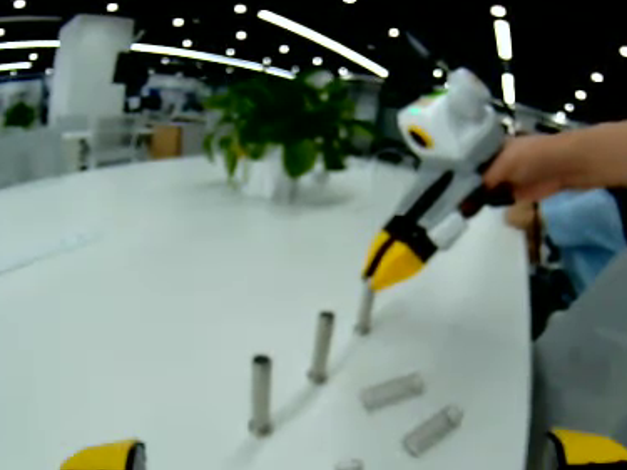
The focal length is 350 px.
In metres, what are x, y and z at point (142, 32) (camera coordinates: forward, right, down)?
(4.703, -2.838, -3.410)

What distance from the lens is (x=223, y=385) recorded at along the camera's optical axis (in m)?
0.238

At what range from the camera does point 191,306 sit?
1.097 ft

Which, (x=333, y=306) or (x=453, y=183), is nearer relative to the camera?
(x=453, y=183)

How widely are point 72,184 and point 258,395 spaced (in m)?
0.877

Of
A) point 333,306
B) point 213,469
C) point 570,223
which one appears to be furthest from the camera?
point 570,223

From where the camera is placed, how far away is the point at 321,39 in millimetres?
5245

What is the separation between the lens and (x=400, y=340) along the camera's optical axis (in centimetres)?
32.4

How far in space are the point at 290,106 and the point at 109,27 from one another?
569.5cm

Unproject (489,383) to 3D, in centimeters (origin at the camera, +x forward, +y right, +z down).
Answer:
(26.7, 15.5, 12.9)

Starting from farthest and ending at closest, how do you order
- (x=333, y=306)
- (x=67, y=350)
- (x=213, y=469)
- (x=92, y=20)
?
1. (x=92, y=20)
2. (x=333, y=306)
3. (x=67, y=350)
4. (x=213, y=469)

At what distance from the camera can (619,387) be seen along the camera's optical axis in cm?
18.6

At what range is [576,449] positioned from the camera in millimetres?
68

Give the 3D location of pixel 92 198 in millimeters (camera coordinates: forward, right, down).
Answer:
(666, -481, -93)

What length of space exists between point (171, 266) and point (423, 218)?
29.8 centimetres

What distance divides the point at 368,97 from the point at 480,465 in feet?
18.816

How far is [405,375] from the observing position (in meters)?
0.273

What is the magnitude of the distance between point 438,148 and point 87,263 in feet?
1.378

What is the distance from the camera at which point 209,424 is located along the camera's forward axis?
0.658 feet

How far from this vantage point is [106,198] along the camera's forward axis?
0.678 m

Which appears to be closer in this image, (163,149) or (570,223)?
(570,223)

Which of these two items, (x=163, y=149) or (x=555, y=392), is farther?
(x=163, y=149)

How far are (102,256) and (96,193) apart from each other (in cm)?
39.4
